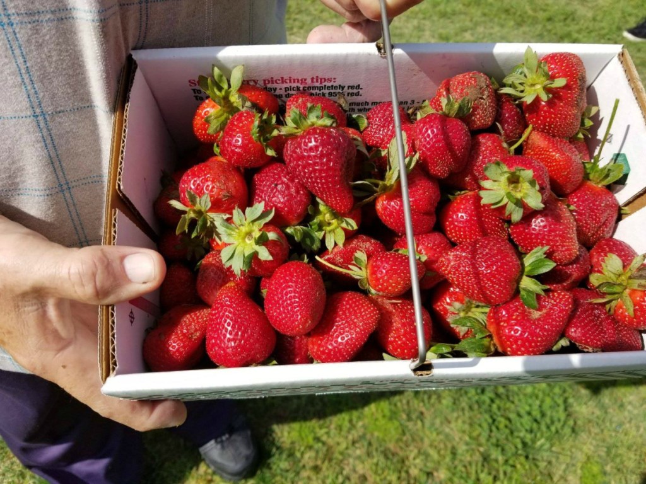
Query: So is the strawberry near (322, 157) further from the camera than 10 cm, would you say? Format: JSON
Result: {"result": true}
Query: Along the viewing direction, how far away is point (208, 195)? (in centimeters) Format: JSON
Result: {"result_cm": 32.3}
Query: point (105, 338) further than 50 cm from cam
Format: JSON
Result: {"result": false}
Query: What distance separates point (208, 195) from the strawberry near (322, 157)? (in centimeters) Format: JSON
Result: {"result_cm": 6.1}
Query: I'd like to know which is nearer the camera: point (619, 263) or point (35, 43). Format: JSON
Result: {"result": "point (35, 43)"}
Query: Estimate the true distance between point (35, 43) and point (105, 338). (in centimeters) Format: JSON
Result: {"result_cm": 13.2}
